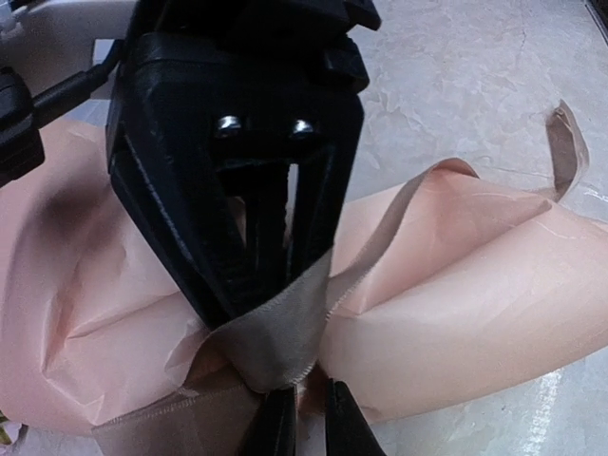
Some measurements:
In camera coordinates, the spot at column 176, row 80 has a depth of 2.5 in.
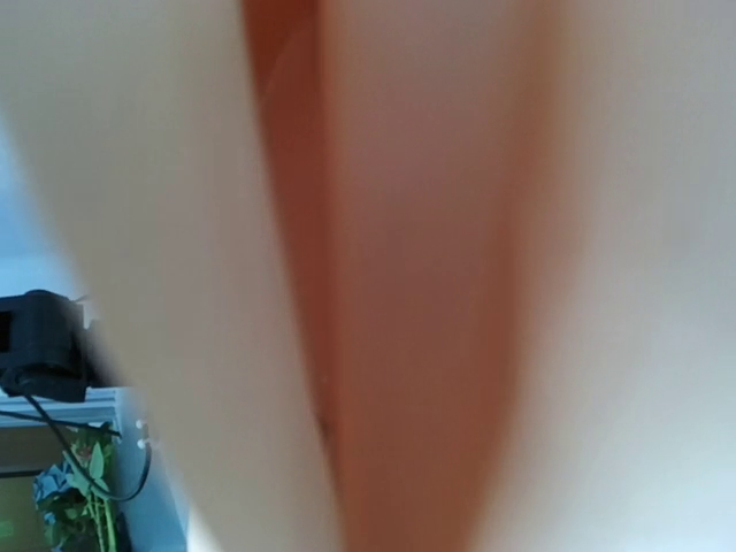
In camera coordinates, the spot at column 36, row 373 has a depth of 17.4 in.
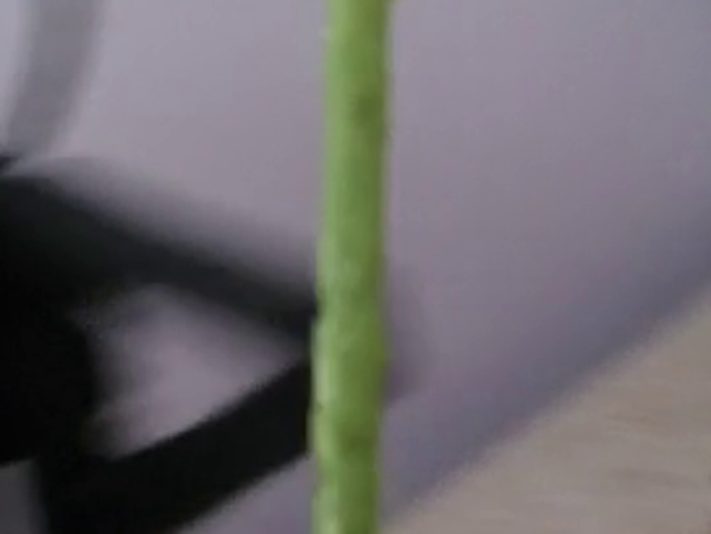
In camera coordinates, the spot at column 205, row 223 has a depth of 27.1 in.
